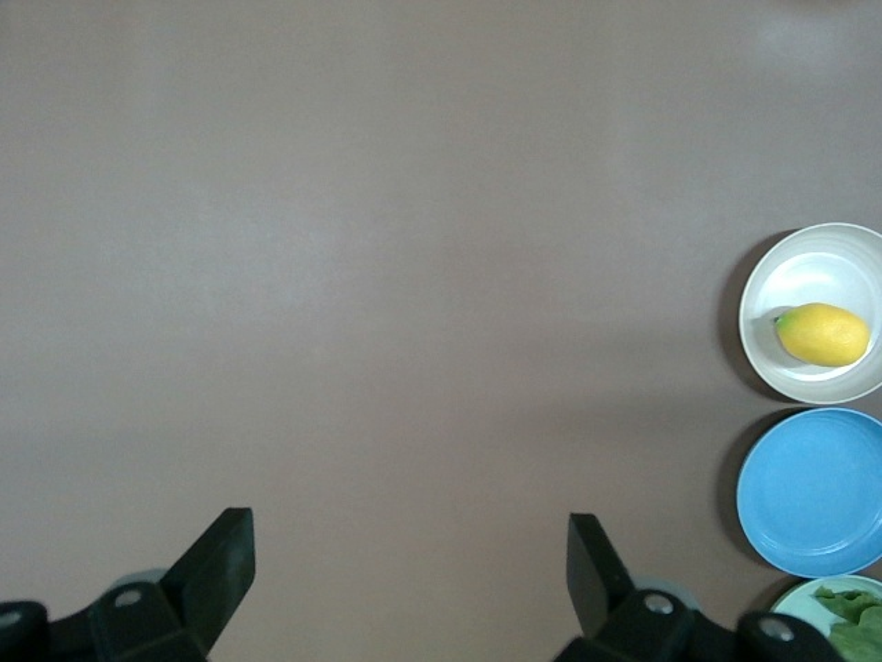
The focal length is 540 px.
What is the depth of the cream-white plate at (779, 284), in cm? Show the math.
Physical size ~ 19.1 cm
Opposite edges: (809, 226), (809, 403)
Size in the image = 403 - 226 = 177 px
Depth = focal length * physical size / size in the image = 540 * 19.1 / 177 = 58.3 cm
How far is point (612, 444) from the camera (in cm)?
60.3
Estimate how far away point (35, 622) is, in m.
0.10
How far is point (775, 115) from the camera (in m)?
0.58
